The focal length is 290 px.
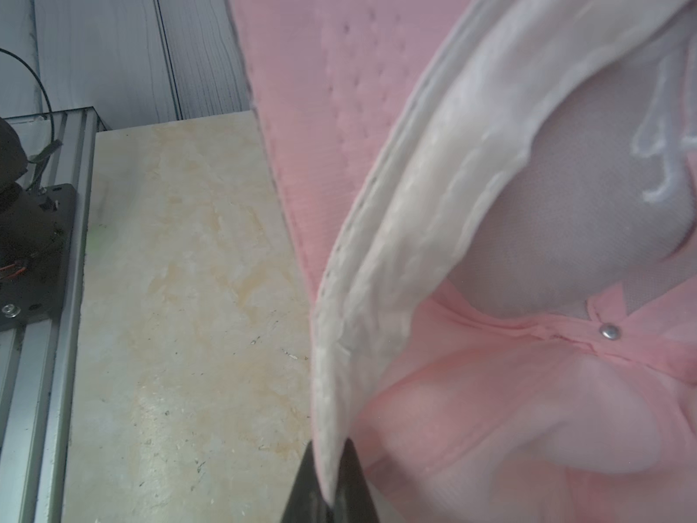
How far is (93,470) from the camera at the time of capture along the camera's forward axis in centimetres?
20.8

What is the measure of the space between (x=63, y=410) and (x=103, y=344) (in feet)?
0.190

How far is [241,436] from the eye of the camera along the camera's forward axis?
0.758ft

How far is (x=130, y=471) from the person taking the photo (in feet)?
0.690

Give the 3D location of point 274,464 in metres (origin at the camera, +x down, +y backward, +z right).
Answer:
(0.151, -0.221, -0.060)

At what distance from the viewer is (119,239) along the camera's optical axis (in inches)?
13.39

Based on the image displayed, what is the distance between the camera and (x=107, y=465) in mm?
211

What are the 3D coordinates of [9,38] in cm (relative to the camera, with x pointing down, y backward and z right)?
(-28.7, -39.0, -46.8)

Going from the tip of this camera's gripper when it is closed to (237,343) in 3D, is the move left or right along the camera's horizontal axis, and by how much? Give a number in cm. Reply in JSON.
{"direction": "left", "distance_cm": 10.5}

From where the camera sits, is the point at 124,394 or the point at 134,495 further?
the point at 124,394

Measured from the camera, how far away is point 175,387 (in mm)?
249

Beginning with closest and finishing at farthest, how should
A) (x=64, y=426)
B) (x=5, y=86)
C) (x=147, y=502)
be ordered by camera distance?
1. (x=147, y=502)
2. (x=64, y=426)
3. (x=5, y=86)

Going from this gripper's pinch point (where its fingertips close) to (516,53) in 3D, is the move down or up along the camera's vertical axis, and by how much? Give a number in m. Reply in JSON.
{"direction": "up", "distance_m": 0.086}

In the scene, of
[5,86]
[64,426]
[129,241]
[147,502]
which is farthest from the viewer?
[5,86]

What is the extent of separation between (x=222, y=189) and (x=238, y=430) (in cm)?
29.5

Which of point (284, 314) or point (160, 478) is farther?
point (284, 314)

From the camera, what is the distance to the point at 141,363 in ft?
0.848

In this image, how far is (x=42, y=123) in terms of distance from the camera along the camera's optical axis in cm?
44.4

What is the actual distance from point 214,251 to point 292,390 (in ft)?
0.598

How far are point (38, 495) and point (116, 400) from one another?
2.84 inches

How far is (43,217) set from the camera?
304mm

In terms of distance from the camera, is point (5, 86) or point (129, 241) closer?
point (129, 241)

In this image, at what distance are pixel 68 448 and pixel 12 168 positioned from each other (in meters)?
0.249

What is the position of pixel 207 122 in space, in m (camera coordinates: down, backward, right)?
(-0.222, -0.500, -0.245)

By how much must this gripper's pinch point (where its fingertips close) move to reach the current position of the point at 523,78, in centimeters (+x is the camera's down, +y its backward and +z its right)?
(-8.3, 4.2, 3.3)

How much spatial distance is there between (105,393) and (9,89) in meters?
0.485

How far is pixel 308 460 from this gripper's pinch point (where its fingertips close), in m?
0.017
